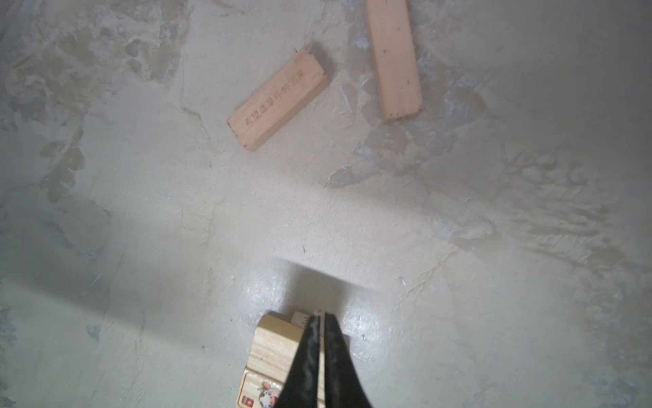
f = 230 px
- pixel <503, 352> range from camera: 16.9 centimetres
- nearest to cam (the plain bar near <393, 60>|pixel <281, 175>): the plain bar near <393, 60>
- pixel <340, 62> distance to camera: 16.5 centimetres
- farther from camera (pixel <102, 382> vs pixel <509, 201>): pixel <102, 382>
- pixel <349, 328> vs the lettered bar near <279, 99> nearer camera: the lettered bar near <279, 99>
- depth of pixel <370, 231>: 17.4 centimetres
